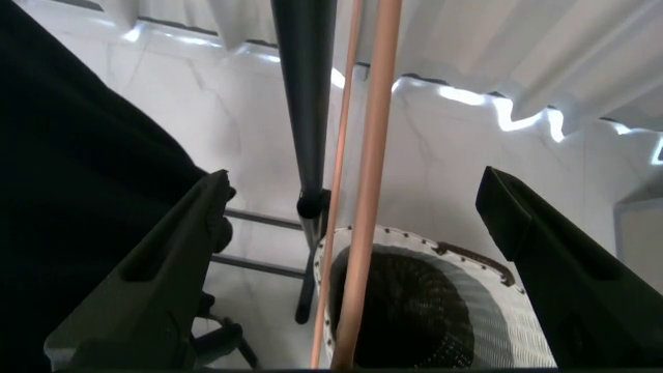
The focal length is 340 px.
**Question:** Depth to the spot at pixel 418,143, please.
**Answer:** 1136 mm

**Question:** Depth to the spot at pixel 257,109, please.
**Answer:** 1147 mm

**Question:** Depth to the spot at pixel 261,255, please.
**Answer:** 1030 mm

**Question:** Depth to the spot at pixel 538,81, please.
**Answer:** 1003 mm

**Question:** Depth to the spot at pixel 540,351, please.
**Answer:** 607 mm

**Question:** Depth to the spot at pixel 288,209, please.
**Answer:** 1066 mm

